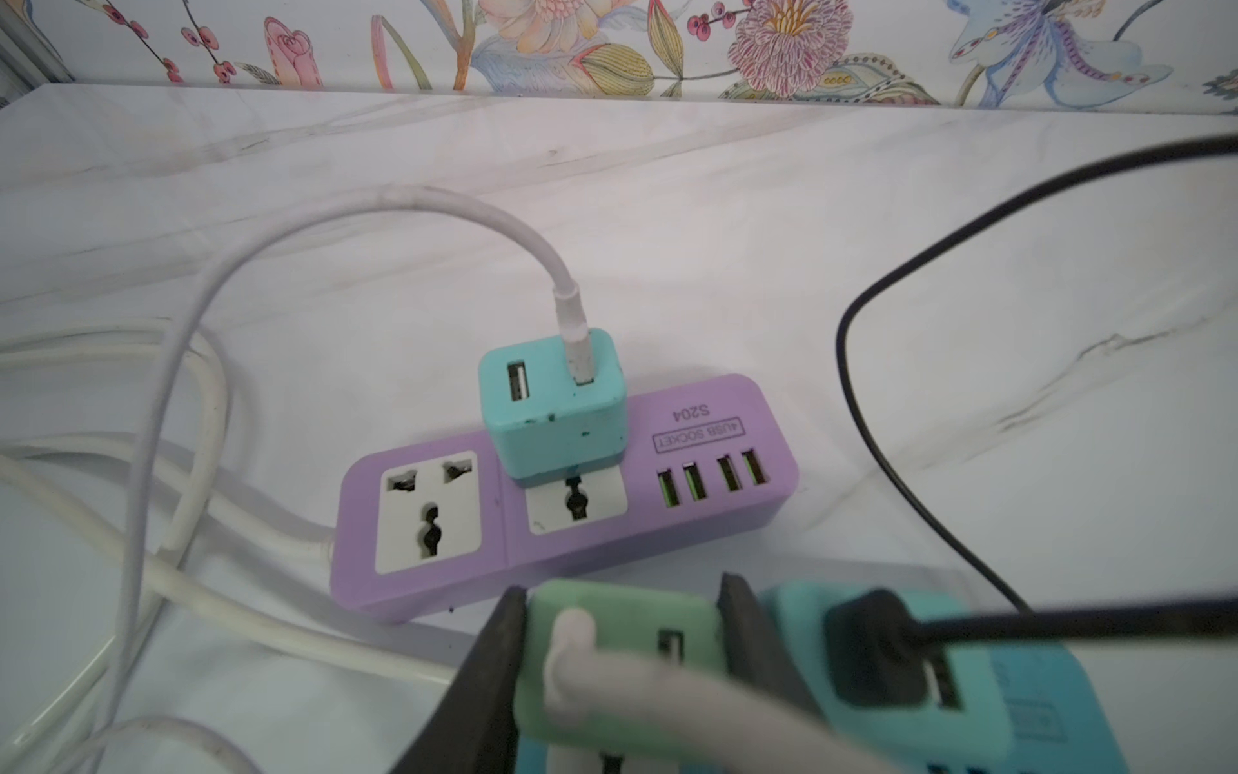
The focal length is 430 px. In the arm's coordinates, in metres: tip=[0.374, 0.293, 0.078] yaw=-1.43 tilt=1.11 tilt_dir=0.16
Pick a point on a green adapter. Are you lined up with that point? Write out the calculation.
Green adapter: at (632, 612)
Where the gripper would land if lowered vertically: (607, 618)
Gap right in the picture ≈ 0.005 m
Gap up in the picture ≈ -0.001 m
Picture right, in the arm's axes = (cos(yaw), sin(yaw)) = (cos(-1.43), sin(-1.43)) = (0.140, -0.990)
Picture up, in the arm's axes = (-sin(yaw), cos(yaw)) = (0.990, 0.140)
Move = gap right · picture right + gap up · picture up = 0.005 · (0.140, -0.990) + (-0.001) · (0.990, 0.140) = (0.000, -0.005) m
Goal = tip + move = (0.374, 0.293) + (0.000, -0.005) = (0.374, 0.288) m
Length of the move = √(0.000² + (-0.005)²) = 0.005 m
Lined up (within 0.02 m)? 0.005 < 0.02, so yes
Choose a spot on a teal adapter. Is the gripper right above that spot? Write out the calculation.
Teal adapter: at (553, 402)
Where the gripper would land if lowered vertically: (607, 618)
Gap right in the picture ≈ -0.015 m
Gap up in the picture ≈ 0.049 m
Picture right, in the arm's axes = (cos(yaw), sin(yaw)) = (cos(-1.43), sin(-1.43)) = (0.140, -0.990)
Picture up, in the arm's axes = (-sin(yaw), cos(yaw)) = (0.990, 0.140)
Move = gap right · picture right + gap up · picture up = -0.015 · (0.140, -0.990) + 0.049 · (0.990, 0.140) = (0.046, 0.022) m
Goal = tip + move = (0.374, 0.293) + (0.046, 0.022) = (0.420, 0.315) m
Length of the move = √(0.046² + 0.022²) = 0.051 m
Lined up (within 0.02 m)? 0.051 ≥ 0.02, so no
